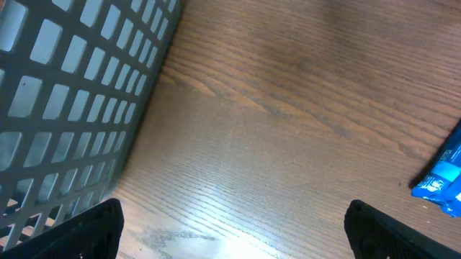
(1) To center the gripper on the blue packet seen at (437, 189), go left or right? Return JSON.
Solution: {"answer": "right"}
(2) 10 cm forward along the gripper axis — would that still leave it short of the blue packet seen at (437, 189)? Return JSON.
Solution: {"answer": true}
